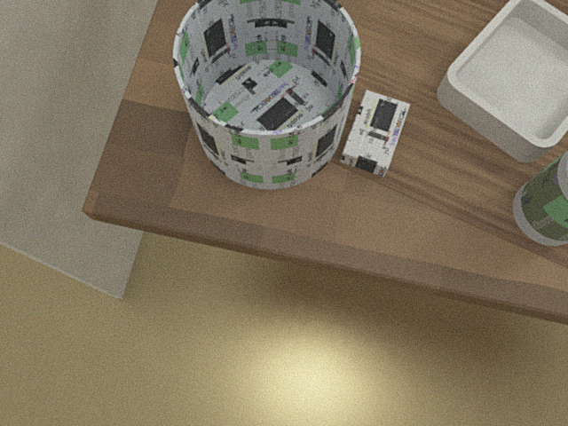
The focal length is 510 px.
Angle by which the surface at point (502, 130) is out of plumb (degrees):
0 deg
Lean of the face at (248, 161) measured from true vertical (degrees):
0 deg
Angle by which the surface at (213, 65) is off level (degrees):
89 deg
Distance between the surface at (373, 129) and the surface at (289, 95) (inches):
3.1 in
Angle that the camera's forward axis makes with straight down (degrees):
18 deg
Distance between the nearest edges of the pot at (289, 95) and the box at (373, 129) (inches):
0.2 in
